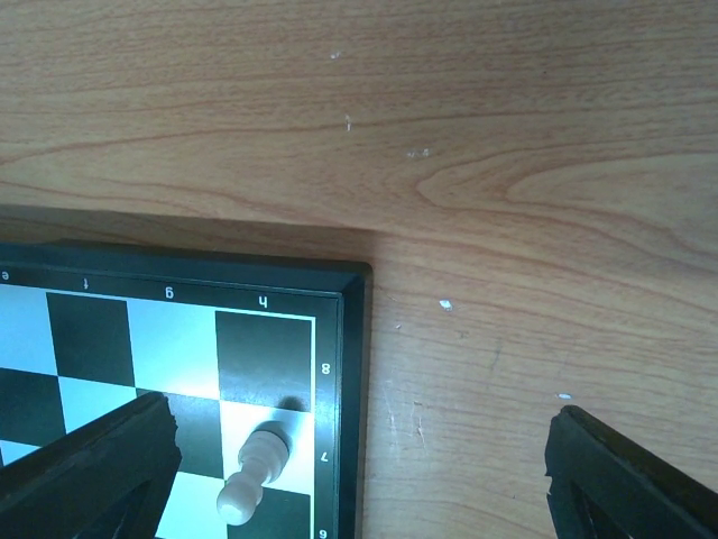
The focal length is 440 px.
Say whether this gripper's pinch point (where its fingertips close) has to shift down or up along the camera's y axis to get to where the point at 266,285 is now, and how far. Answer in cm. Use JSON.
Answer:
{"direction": "up", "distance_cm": 2.9}

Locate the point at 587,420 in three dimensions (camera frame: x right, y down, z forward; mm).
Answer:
(42, 28, 80)

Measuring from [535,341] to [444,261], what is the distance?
38 millimetres

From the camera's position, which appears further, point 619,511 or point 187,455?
point 187,455

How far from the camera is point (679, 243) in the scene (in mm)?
123

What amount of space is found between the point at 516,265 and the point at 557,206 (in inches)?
0.81

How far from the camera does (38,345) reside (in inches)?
6.10

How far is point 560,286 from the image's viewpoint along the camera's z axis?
0.132 meters

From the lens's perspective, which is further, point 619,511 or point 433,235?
point 433,235

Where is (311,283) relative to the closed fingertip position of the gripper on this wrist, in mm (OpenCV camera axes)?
(-15, -29, 35)

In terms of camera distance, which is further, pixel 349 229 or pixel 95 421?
pixel 349 229

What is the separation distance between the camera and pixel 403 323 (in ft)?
0.474

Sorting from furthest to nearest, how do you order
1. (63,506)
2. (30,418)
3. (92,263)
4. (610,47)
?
1. (30,418)
2. (92,263)
3. (610,47)
4. (63,506)

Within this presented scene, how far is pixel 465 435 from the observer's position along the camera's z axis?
0.491 feet

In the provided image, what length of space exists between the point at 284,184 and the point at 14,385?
12.8cm

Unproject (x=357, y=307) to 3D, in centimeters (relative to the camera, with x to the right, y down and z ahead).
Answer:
(-0.1, 1.1, 13.0)

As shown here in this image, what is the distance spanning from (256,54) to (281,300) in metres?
0.075

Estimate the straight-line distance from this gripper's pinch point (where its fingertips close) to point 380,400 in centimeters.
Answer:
5.9

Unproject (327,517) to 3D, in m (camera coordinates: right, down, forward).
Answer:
(-0.011, 0.085, 0.149)

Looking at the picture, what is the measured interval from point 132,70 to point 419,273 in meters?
0.114

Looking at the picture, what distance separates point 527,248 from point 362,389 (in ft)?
0.220

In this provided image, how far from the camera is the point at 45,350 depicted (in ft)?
0.508

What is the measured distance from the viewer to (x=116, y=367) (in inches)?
5.93

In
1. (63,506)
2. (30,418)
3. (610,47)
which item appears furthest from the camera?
(30,418)

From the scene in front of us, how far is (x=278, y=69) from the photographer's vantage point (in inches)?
5.23

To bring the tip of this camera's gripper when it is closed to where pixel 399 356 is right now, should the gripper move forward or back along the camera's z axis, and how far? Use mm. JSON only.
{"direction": "forward", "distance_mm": 52}

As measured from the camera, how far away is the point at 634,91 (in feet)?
0.381
